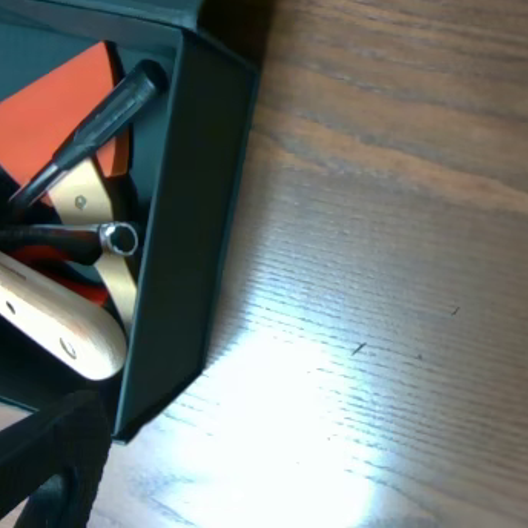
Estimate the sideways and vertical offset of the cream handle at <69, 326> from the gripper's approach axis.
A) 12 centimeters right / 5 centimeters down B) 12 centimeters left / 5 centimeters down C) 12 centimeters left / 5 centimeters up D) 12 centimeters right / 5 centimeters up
B
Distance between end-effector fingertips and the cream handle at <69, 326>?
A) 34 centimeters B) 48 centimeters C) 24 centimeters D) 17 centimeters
D
